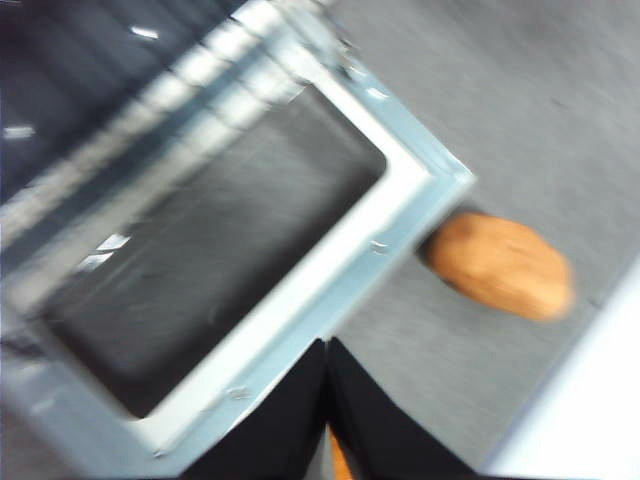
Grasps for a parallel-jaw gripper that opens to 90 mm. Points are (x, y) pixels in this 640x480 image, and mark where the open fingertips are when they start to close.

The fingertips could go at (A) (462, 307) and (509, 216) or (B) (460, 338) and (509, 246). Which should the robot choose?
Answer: A

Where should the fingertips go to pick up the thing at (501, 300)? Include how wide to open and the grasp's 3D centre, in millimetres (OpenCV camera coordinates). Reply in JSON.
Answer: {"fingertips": [[474, 317], [508, 214]], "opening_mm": 78, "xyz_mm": [115, 17, 318]}

